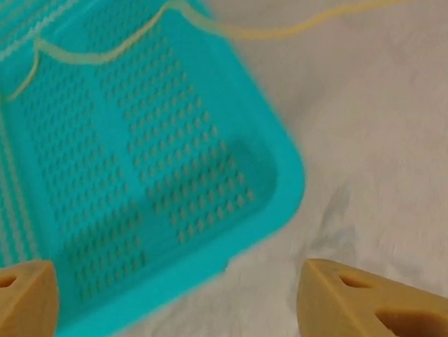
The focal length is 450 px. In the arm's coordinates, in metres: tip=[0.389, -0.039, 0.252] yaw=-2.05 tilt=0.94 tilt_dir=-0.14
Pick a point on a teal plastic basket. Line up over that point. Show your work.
Teal plastic basket: pixel (155, 179)
Spot straight below the gripper: (331, 298)
Gap right in the image ≈ -0.130 m
Gap up in the image ≈ 0.094 m
Image right, in the arm's axes = (cos(yaw), sin(yaw)) = (cos(-2.05), sin(-2.05)) = (-0.461, -0.887)
Image up, in the arm's axes = (-sin(yaw), cos(yaw)) = (0.887, -0.461)
Move = gap right × image right + gap up × image up = -0.130 × (-0.461, -0.887) + 0.094 × (0.887, -0.461) = (0.143, 0.072) m
New position = tip + move = (0.389, -0.039) + (0.143, 0.072) = (0.532, 0.033) m
Distance to move = √(0.143² + 0.072²) = 0.160 m
Lined up before the move (within 0.02 m)? 0.160 ≥ 0.02, so no
